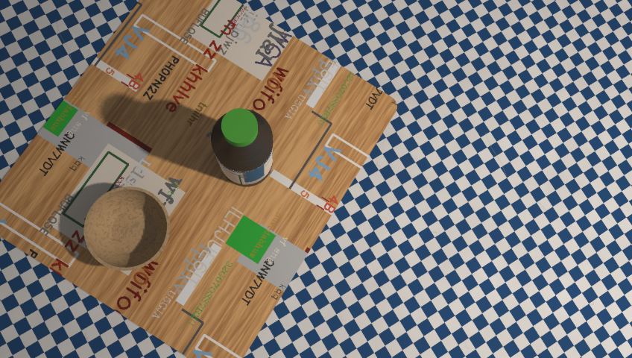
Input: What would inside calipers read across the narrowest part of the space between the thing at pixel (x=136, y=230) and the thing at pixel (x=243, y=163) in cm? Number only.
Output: 6.7
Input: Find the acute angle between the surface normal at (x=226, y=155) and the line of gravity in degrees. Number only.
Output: 62
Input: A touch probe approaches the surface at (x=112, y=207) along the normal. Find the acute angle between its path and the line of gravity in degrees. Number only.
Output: 59
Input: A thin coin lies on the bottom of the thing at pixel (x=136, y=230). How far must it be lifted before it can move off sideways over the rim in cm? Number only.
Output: 3.0
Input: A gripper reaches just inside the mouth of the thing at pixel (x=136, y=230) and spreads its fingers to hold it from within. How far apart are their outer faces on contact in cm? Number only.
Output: 7.6
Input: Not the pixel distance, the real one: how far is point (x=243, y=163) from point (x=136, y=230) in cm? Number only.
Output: 15.9
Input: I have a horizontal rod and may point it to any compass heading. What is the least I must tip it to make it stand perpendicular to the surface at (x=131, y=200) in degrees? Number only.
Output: 32
